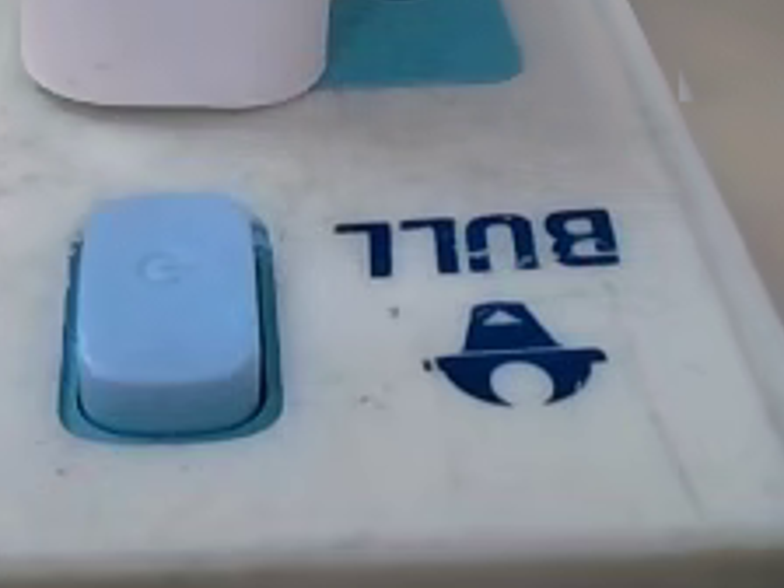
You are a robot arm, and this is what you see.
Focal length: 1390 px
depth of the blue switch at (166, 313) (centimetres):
7.8
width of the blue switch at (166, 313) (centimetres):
1.1
